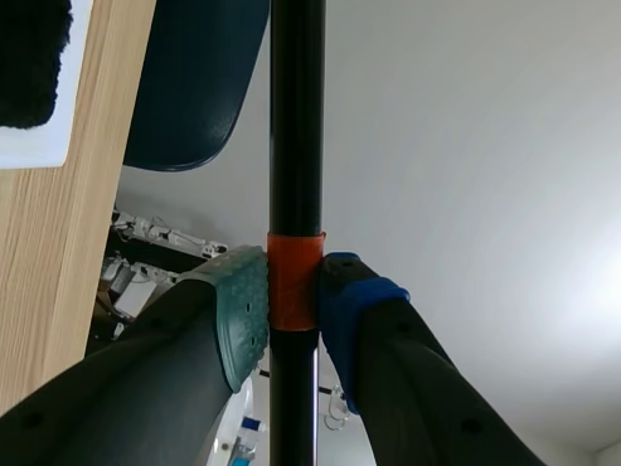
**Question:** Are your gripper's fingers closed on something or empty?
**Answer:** They are closed on something, with a finger pressed against each side of it.

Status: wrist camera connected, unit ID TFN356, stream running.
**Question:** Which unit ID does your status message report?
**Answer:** The status message reports unit ID TFN356.

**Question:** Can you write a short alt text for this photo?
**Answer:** A robot gripper with two dark fingers holds a black rod by its orange band, with a wooden surface at the left and a pale background.

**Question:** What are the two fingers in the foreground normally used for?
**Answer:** They are normally used for gripping and holding objects.

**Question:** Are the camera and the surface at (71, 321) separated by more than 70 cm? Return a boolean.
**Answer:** false

